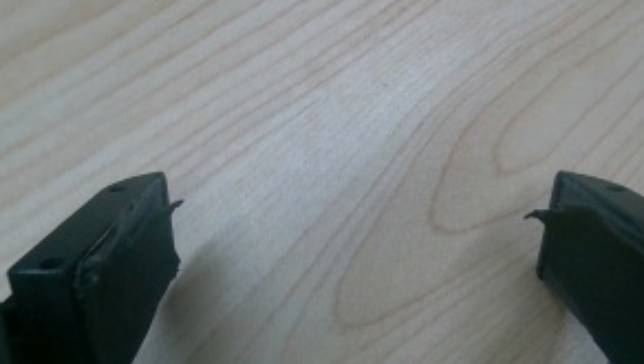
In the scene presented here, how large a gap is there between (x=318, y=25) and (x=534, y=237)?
8.2 cm

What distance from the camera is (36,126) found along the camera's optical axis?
0.128 metres

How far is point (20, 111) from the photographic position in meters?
0.130

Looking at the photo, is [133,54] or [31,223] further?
[133,54]

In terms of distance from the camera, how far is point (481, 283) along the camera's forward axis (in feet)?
0.353

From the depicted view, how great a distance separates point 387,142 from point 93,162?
0.076 meters

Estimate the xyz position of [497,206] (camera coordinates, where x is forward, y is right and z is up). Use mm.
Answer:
(115, 42, -6)

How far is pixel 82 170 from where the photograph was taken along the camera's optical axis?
4.81 inches

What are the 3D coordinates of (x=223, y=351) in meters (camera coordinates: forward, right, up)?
(0.103, -0.021, -0.037)

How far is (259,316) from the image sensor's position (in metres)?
0.106

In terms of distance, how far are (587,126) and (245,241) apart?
92 millimetres

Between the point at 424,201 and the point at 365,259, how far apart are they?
2.1 centimetres

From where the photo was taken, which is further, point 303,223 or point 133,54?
point 133,54

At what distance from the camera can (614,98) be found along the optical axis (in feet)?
0.418

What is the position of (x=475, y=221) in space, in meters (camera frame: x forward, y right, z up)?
(0.114, 0.037, -0.010)

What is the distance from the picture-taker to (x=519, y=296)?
0.106 metres

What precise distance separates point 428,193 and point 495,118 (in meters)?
0.028

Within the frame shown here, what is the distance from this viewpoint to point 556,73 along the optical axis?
0.431 ft

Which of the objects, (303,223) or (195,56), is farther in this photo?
(195,56)

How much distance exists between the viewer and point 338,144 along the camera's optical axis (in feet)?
0.405

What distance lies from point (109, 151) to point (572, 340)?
120mm
